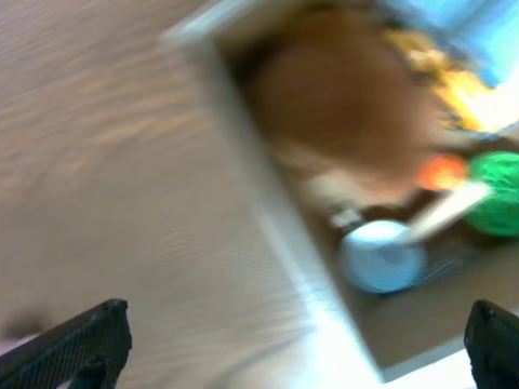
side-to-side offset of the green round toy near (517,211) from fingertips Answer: Approximately 5.8 in right.
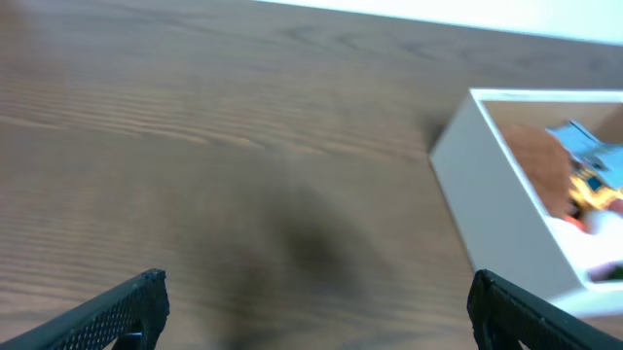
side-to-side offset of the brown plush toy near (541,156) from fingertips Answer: Approximately 8.1 in right.
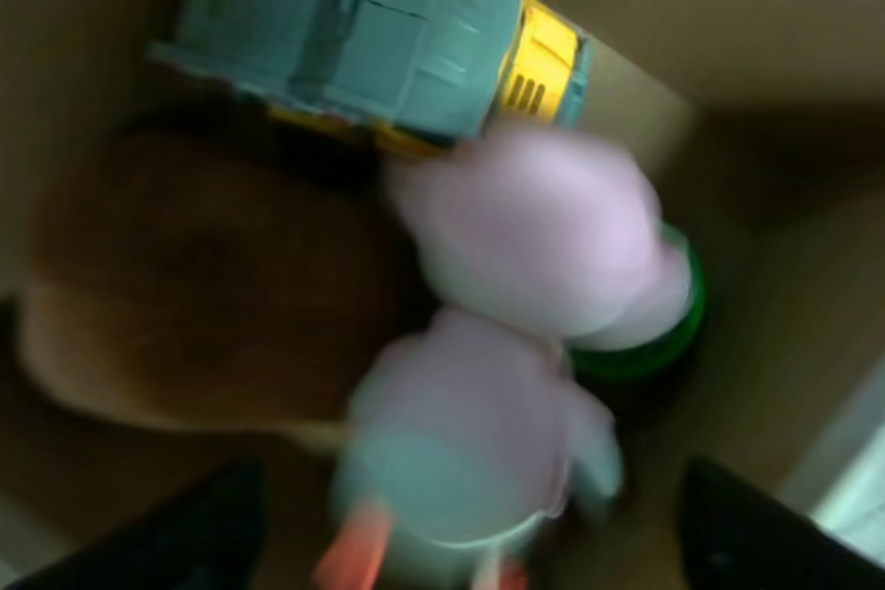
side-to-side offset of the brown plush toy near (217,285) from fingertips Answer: Approximately 2.2 in left.
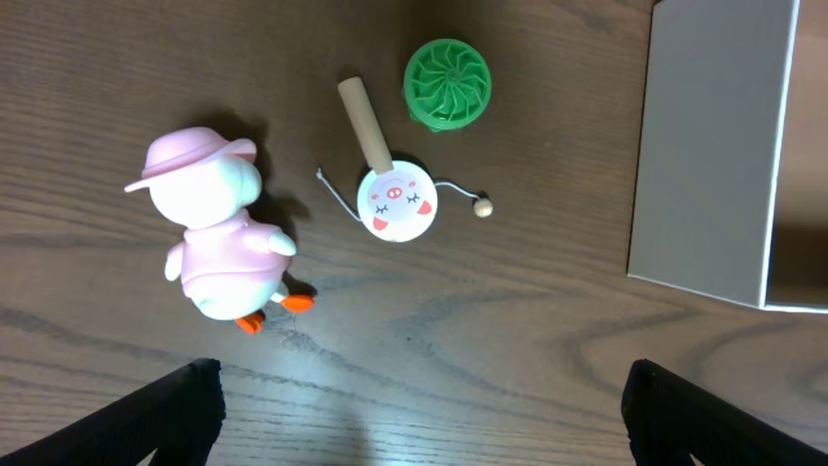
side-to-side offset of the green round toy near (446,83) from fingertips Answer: Approximately 0.7 in right.
